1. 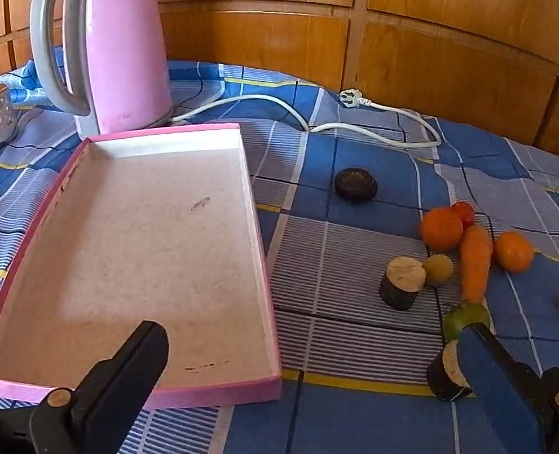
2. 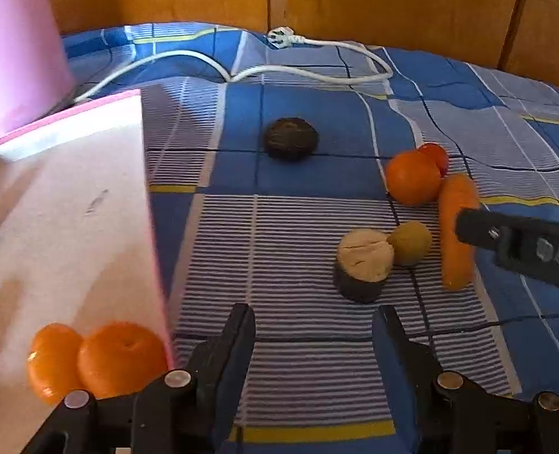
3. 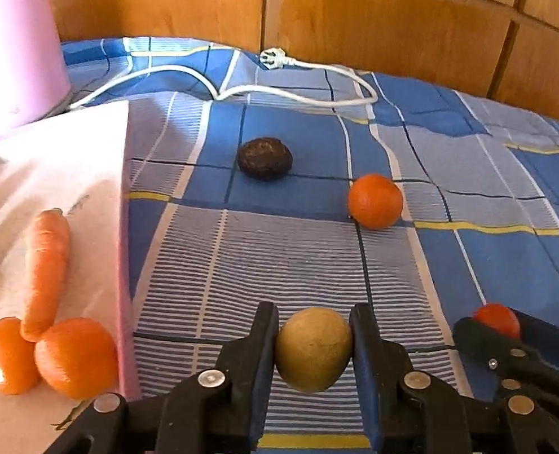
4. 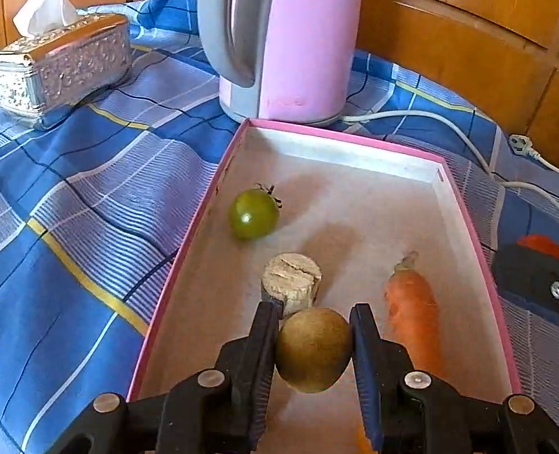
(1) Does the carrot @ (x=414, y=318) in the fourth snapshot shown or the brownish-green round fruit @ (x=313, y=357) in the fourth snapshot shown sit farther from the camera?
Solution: The carrot
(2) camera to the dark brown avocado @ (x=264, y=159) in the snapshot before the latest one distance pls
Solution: About 25.9 cm
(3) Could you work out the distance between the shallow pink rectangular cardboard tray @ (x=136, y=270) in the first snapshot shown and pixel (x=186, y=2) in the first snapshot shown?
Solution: About 48.0 cm
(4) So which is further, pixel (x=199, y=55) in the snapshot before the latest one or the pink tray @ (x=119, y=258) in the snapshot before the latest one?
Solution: Pixel (x=199, y=55) in the snapshot before the latest one
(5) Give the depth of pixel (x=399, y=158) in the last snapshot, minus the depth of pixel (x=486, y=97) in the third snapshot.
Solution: -19.6 cm
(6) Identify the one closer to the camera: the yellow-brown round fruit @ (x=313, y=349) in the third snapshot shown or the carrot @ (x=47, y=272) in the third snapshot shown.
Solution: The yellow-brown round fruit
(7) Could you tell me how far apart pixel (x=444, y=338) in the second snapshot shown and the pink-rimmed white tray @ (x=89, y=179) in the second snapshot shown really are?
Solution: About 26.7 cm
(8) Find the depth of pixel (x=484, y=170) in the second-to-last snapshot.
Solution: About 30.4 cm
